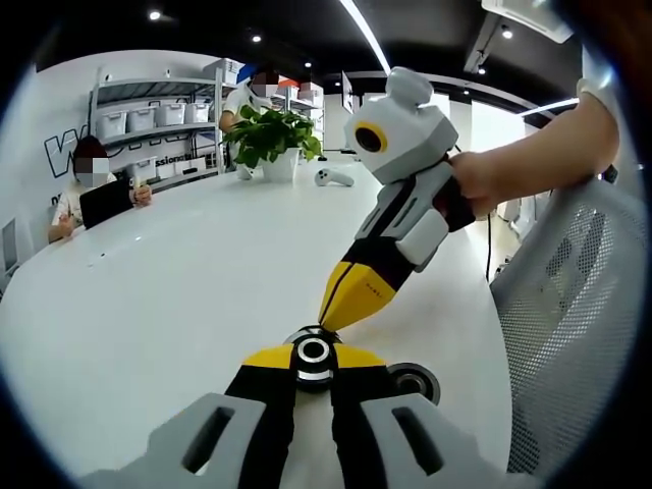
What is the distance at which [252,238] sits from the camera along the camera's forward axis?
12.53 inches

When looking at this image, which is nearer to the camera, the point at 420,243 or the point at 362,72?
the point at 420,243

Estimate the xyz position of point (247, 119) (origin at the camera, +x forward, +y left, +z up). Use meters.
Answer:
(0.677, 0.281, 0.485)

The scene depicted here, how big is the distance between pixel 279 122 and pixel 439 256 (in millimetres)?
647

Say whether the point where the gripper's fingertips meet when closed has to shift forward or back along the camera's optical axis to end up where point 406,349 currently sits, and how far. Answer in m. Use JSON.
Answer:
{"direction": "forward", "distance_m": 0.026}

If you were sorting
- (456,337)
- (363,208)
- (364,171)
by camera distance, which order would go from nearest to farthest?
(456,337) < (363,208) < (364,171)

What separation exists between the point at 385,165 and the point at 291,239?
0.20 m

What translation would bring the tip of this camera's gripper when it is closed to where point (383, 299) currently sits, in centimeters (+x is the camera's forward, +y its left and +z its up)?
(1.4, -3.6, 2.6)

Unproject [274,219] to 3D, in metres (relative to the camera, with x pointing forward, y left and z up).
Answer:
(0.394, 0.087, 0.053)

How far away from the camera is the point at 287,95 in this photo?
2.95 m

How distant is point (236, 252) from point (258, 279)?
0.253ft

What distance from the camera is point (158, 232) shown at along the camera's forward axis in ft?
1.13

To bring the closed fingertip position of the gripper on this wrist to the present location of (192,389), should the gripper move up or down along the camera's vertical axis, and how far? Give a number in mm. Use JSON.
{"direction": "down", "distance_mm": 38}

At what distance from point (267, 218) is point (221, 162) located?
2317mm

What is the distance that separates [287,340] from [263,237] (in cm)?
21.6

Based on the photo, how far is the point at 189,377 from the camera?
111mm

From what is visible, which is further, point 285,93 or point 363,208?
point 285,93

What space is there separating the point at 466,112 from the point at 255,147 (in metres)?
5.93

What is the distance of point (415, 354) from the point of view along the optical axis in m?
0.14

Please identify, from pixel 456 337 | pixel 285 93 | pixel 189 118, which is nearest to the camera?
pixel 456 337

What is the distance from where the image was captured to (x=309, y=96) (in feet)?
12.14

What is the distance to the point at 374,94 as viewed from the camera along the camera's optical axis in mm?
4511

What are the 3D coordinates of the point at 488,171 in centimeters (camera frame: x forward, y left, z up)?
(12.7, -13.6, 6.2)

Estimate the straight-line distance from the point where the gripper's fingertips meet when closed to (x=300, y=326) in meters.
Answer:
0.06

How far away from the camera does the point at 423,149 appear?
12.0cm

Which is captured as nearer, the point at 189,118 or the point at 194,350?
the point at 194,350

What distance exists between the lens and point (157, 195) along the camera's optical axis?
749 millimetres
